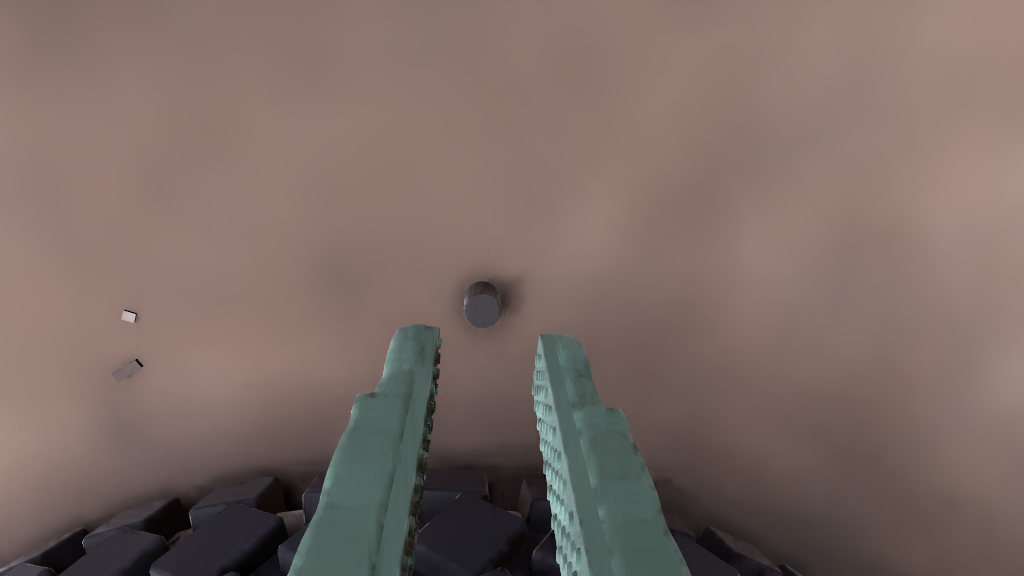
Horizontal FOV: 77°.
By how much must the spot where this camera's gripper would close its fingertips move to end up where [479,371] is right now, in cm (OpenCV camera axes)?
(-0.5, 1.1, 6.4)

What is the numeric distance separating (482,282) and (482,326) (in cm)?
1.6

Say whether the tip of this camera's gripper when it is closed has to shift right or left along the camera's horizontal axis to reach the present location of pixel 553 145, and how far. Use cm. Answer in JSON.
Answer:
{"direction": "right", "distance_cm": 2.0}

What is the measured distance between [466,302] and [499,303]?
0.01m

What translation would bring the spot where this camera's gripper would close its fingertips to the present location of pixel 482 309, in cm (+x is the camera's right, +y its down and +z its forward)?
(-0.3, -1.1, 4.2)

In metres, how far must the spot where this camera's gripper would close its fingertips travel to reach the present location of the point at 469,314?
0.04

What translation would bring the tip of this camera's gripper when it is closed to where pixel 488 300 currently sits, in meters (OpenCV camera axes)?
(-0.001, -0.014, 0.041)

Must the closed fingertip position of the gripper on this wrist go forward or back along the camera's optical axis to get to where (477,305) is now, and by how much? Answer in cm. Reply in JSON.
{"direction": "forward", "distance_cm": 4.1}

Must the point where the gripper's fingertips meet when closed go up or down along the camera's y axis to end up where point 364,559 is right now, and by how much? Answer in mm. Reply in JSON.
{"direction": "down", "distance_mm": 17}

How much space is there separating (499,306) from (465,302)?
0.01m

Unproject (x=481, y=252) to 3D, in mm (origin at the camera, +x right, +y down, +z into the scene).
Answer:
(-10, -12, 216)

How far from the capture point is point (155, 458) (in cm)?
23.6

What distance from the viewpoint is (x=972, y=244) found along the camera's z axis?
22.3 centimetres

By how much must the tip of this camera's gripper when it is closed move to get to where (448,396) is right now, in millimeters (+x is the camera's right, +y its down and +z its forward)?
(-17, 21, 66)

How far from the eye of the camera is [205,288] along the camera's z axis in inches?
8.49

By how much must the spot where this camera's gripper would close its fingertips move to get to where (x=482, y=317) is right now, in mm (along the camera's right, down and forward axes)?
(-3, -9, 43)

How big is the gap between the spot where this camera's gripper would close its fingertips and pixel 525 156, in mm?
73

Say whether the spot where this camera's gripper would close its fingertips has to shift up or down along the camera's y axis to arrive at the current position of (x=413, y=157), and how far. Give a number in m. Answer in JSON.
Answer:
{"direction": "up", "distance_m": 0.060}

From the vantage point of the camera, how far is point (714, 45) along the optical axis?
198mm

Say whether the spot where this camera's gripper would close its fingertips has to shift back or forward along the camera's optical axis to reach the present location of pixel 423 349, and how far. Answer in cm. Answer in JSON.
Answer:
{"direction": "back", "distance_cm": 1.8}
